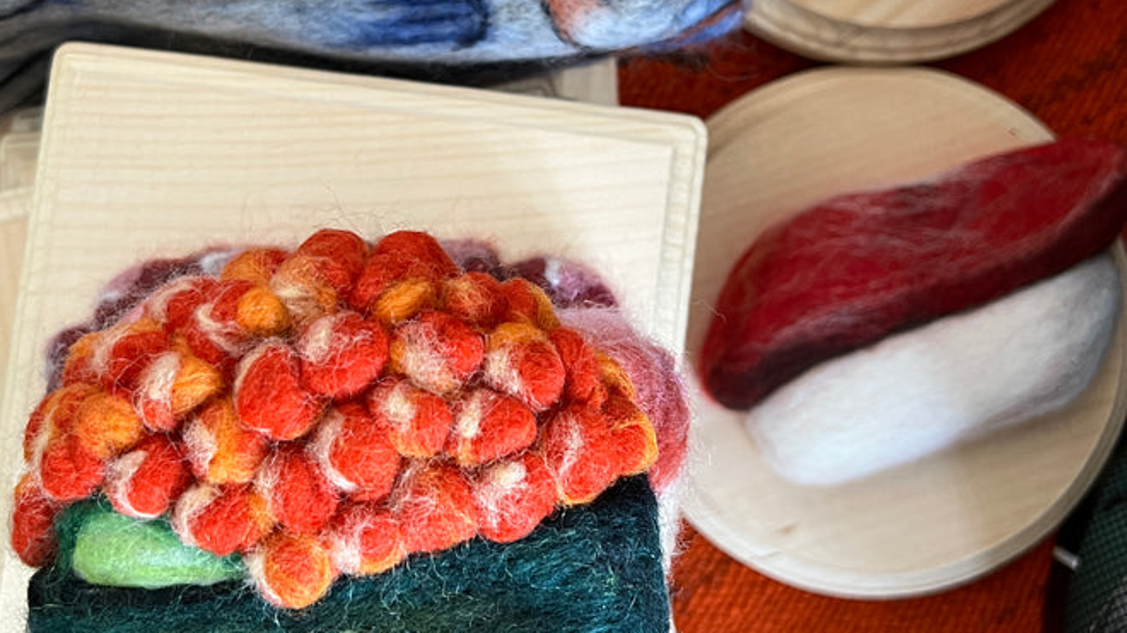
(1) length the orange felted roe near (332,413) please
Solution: 0.120 meters.
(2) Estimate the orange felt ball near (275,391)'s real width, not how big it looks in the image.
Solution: 0.019 meters.
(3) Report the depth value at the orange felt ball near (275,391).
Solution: 0.381 meters.
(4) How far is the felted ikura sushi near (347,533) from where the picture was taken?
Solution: 0.380 meters.
